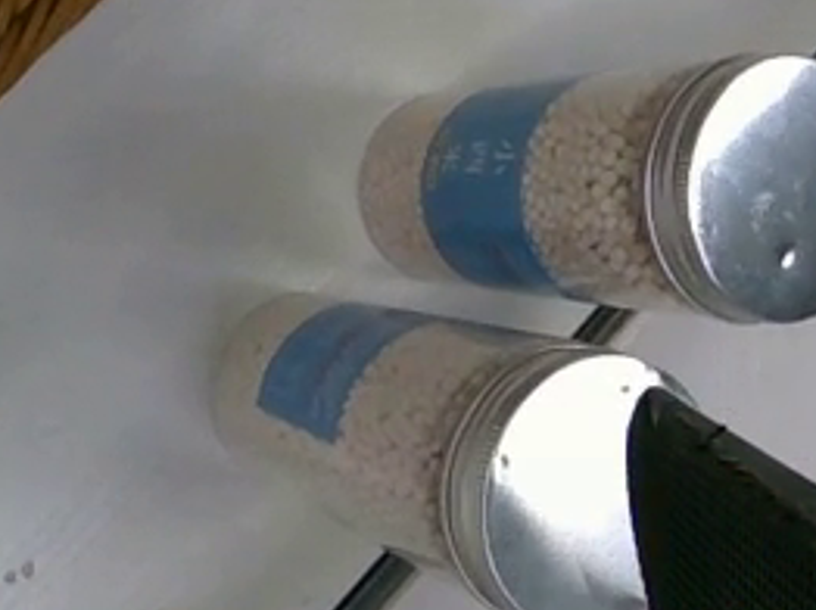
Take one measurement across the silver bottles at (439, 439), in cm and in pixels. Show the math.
Physical size ≈ 5.5 cm
Endpoints: (416, 560), (463, 322)
Size in the image = √((463 − 416)² + (560 − 322)²) = 243 px
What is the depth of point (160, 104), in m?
0.353
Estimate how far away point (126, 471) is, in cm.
35.4
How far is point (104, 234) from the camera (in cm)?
34.8
